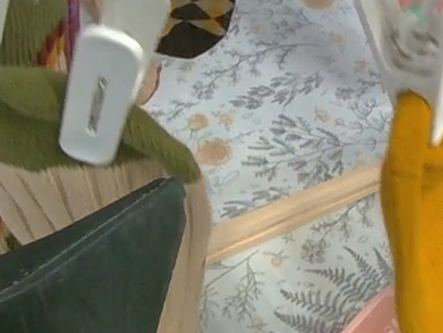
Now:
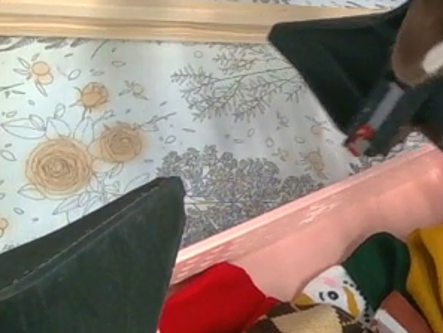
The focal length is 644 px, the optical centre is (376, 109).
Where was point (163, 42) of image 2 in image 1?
out of view
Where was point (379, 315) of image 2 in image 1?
out of view
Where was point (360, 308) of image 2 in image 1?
out of view
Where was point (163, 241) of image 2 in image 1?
on the gripper
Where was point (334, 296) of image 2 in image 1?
out of view
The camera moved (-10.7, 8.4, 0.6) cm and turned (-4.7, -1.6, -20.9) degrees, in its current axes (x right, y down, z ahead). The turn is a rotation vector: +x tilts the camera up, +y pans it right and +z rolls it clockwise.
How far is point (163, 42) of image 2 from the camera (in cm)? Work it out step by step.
Match in image 1: out of view, so can't triangulate
Depth by eye ≈ 48.2 cm
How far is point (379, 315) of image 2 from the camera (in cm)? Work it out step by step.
Match in image 1: out of view, so can't triangulate
Depth by eye ≈ 44.5 cm
